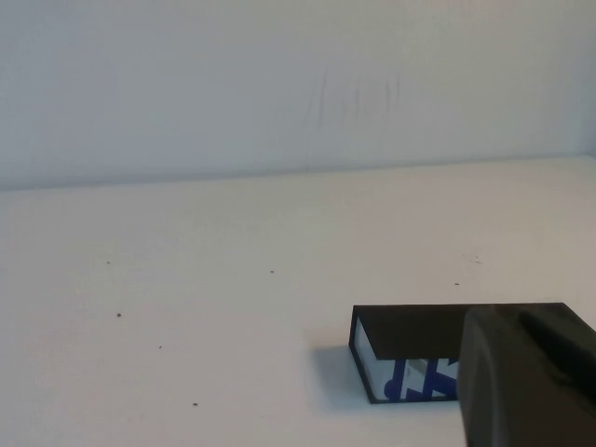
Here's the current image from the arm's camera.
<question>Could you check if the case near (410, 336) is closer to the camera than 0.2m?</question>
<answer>No.</answer>
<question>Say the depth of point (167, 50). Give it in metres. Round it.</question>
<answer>0.64</answer>
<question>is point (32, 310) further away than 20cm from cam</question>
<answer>Yes.</answer>
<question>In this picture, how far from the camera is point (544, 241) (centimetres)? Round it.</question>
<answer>59</answer>
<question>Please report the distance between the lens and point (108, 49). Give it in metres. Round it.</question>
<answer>0.63</answer>
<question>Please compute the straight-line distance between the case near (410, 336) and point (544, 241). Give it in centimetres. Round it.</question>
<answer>28</answer>
